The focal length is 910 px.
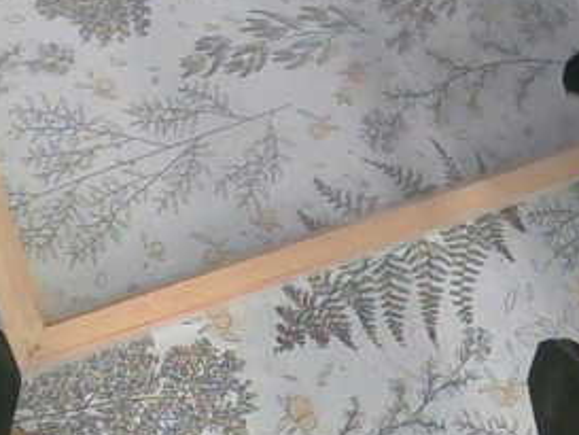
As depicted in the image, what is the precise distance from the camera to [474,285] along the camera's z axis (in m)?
0.465

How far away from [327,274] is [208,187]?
71mm

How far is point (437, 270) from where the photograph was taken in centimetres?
46.1

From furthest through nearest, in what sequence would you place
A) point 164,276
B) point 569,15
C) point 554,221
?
point 569,15 → point 554,221 → point 164,276

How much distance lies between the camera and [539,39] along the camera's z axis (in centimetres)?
52.9

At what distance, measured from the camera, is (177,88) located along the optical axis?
44.6 centimetres

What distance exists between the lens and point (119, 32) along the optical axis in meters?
0.445

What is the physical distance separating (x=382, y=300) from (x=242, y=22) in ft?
0.519

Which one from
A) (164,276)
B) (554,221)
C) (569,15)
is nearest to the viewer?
(164,276)

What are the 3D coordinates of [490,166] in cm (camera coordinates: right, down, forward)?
(10.8, -2.7, 49.2)

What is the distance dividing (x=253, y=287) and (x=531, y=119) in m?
0.197

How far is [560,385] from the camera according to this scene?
134mm

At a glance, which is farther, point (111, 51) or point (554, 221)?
point (554, 221)

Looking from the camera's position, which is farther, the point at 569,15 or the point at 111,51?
the point at 569,15

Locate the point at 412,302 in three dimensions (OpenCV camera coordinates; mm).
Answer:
(61, 42, 451)

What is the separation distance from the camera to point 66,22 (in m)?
0.438

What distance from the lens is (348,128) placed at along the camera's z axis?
470 millimetres

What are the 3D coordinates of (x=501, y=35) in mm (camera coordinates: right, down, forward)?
(121, -103, 521)

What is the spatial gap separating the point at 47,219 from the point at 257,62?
0.135 metres

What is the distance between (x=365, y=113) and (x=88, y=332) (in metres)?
0.188

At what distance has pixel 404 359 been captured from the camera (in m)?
0.439

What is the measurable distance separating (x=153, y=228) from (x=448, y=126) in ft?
0.564

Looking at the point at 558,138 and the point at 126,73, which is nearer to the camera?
the point at 126,73
